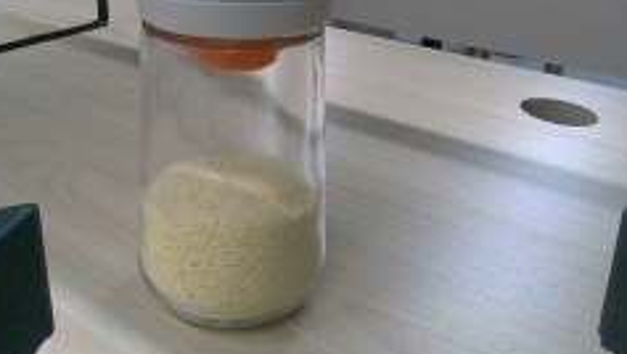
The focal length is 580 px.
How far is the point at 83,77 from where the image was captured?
1.275 feet

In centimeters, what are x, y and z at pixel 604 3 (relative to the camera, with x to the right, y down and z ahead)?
(68.7, -41.1, 141.6)

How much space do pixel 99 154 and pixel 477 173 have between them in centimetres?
20.3

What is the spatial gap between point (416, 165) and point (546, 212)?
2.73 inches

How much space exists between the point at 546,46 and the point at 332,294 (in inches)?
58.31

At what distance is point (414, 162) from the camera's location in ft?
1.06

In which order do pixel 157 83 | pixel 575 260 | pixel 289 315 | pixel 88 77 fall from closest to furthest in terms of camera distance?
pixel 157 83 → pixel 289 315 → pixel 575 260 → pixel 88 77

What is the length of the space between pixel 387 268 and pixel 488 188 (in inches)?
3.67

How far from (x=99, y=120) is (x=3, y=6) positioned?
288mm

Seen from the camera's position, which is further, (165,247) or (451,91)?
(451,91)

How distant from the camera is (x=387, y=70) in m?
0.45

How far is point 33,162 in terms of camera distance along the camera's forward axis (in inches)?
11.22

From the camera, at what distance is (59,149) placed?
0.984ft

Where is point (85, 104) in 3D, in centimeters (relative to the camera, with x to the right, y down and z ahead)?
(-14.3, -4.6, 35.2)

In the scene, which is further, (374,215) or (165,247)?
(374,215)

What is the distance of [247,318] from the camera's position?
7.54 inches

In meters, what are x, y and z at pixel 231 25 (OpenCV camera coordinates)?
(-0.019, -0.035, 0.134)

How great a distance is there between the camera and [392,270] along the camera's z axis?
0.24 meters

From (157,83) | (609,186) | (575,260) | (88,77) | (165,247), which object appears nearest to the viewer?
(157,83)

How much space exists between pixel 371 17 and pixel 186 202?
1696 millimetres

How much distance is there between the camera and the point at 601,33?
4.736 feet

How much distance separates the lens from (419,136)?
35.2cm

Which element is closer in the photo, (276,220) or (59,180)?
(276,220)
